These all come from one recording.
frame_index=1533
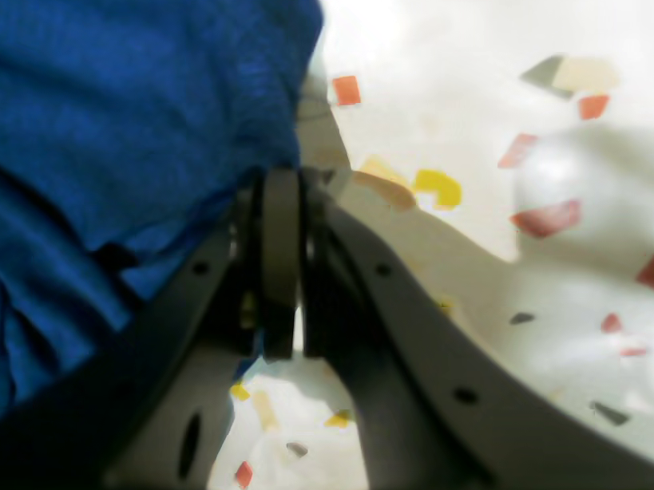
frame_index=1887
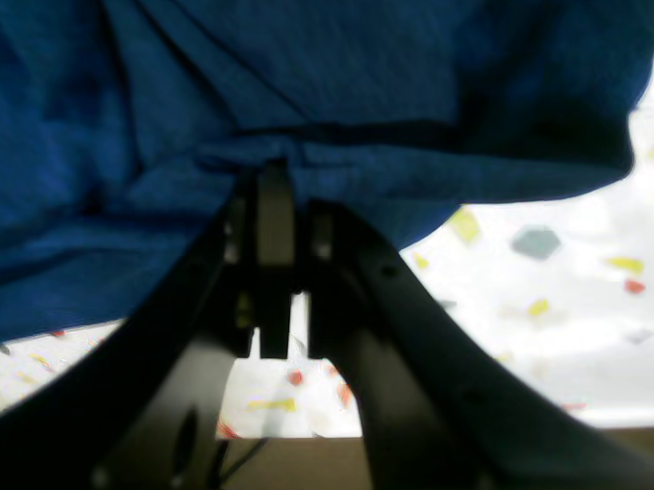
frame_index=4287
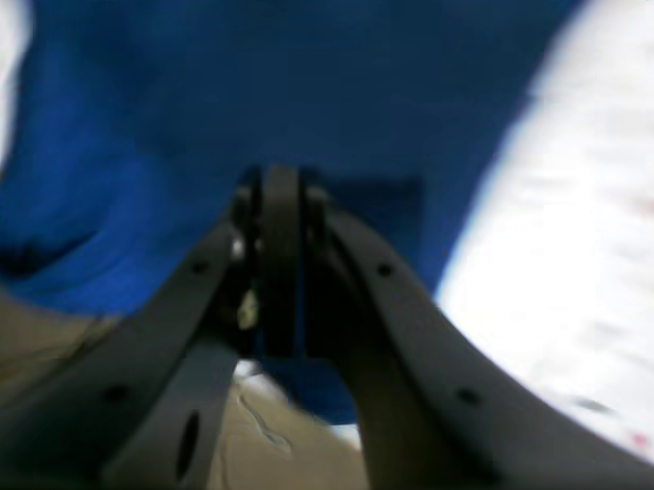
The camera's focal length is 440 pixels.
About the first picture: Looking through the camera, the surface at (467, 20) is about 10.1 cm away.
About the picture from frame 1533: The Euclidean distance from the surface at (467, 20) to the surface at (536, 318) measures 7.8 cm.
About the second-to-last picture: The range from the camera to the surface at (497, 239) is 15.5 cm.
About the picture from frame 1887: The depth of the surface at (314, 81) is 11.8 cm.
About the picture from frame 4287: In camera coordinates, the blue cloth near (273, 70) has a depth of 19.1 cm.
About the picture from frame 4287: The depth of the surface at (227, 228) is 9.6 cm.
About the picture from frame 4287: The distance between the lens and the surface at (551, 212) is 18.5 cm.
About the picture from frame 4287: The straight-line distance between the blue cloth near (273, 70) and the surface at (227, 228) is 12.1 cm.
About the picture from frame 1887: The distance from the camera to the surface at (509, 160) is 11.8 cm.
